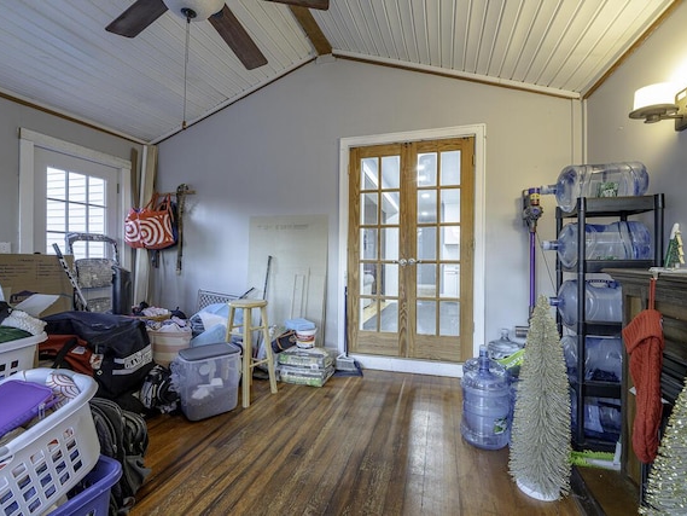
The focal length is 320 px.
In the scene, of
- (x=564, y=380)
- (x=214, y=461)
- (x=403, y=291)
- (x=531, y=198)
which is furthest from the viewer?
(x=403, y=291)

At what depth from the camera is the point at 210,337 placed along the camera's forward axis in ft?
8.95

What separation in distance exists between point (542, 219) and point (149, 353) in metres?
3.20

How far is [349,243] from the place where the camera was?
3.17 metres

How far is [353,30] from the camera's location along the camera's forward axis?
108 inches

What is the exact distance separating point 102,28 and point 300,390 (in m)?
3.15

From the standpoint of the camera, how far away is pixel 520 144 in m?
2.69

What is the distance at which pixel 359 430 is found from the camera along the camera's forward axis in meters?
2.01

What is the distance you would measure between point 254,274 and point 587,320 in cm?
293

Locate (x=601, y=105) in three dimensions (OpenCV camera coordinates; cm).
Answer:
(189, -111, 227)

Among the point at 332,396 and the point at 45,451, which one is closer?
the point at 45,451

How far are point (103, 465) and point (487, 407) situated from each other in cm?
185

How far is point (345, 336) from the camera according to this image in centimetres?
316

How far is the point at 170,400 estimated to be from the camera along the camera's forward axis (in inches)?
85.9

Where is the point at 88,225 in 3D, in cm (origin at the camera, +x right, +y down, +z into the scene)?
(-268, -34, 344)

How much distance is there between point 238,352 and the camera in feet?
7.38

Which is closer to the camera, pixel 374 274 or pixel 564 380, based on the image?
pixel 564 380

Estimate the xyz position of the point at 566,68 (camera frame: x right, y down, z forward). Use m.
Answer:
(1.66, -1.41, 2.30)

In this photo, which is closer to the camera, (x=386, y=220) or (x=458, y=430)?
(x=458, y=430)

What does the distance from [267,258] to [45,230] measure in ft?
6.62

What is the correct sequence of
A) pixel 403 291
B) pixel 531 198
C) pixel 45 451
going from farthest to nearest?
1. pixel 403 291
2. pixel 531 198
3. pixel 45 451

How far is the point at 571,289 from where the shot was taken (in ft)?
5.64

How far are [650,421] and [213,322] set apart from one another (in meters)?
3.01
